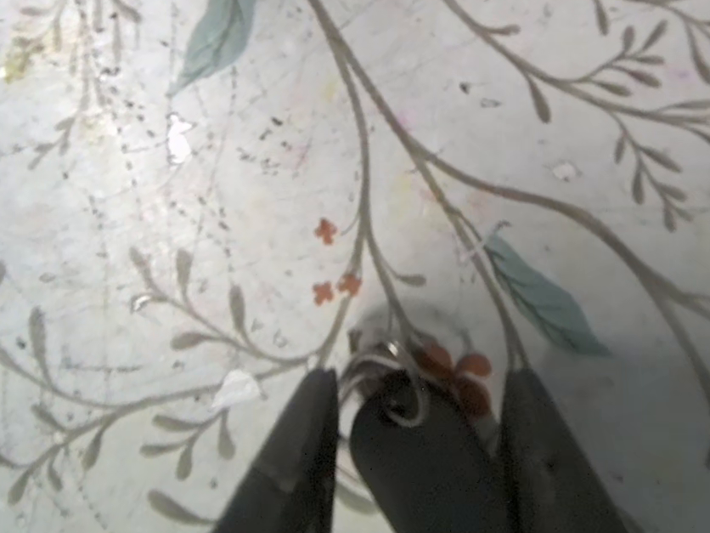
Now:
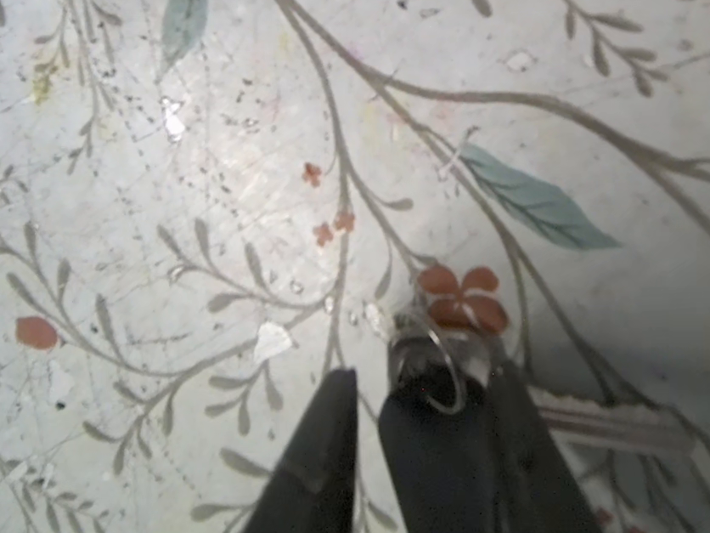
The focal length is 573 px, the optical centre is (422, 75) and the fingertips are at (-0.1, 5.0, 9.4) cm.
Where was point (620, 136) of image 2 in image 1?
[637, 260]
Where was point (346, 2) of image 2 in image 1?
[406, 70]
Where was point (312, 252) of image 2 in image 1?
[306, 308]
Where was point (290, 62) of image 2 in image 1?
[330, 113]
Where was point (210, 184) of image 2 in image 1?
[206, 216]
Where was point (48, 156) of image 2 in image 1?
[7, 143]
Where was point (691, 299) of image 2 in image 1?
[661, 413]
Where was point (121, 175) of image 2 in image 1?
[99, 184]
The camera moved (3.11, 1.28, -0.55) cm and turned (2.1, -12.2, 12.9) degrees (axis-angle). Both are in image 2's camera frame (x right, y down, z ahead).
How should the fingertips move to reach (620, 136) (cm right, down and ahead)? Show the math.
Match in image 1: (637, 260)
Lens distortion: small
Without the rotation = (637, 260) rotated by (-2.1, 12.2, -12.9) degrees = (839, 233)
Parallax in x = 839 - 620 = 219 px
Pixels from centre = 839 - 422 = 417 px
Depth = (focal length * move right - pixels from centre * move ahead) / parallax = (573 * 3.11 - 417 * (-0.55)) / 219 = (1782.03 - (-229.35)) / 219 = 2011.38 / 219 = 9.2 cm
Right of the camera = (x - centre x) * depth / focal length = (620 - 422) * 9.2 / 573 = 3.2 cm
Down from the camera = (y - centre y) * depth / focal length = (136 - 75) * 9.2 / 573 = 1.0 cm
Offset = (right, down, depth) - fingertips = (3.2, 1.0, 9.2) - (-0.1, 5.0, 9.4) = (3.3, -4.0, -0.2) cm
Would the fingertips close on that exact spot? no
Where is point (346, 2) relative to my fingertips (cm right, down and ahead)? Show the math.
Match in image 1: (406, 70)
Lens distortion: small
Without the rotation = (406, 70) rotated by (-2.1, 12.2, -12.9) degrees = (530, 81)
Parallax in x = 530 - 346 = 184 px
Pixels from centre = 530 - 422 = 108 px
Depth = (focal length * move right - pixels from centre * move ahead) / parallax = (573 * 3.11 - 108 * (-0.55)) / 184 = (1782.03 - (-59.4)) / 184 = 1841.43 / 184 = 10.0 cm
Right of the camera = (x - centre x) * depth / focal length = (346 - 422) * 10.0 / 573 = -1.3 cm
Down from the camera = (y - centre y) * depth / focal length = (2 - 75) * 10.0 / 573 = -1.3 cm
Offset = (right, down, depth) - fingertips = (-1.3, -1.3, 10.0) - (-0.1, 5.0, 9.4) = (-1.2, -6.3, 0.6) cm
Would the fingertips close on that exact spot? no
